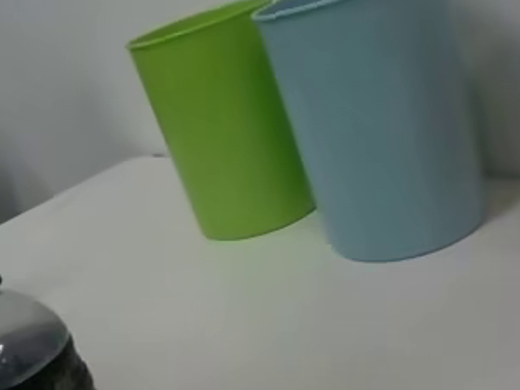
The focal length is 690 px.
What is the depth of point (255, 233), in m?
0.721
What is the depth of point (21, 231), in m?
1.030
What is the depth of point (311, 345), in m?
0.503
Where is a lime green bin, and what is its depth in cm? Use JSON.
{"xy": [214, 96], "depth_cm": 66.3}
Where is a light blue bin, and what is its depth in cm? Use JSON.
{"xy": [373, 92], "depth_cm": 51.8}
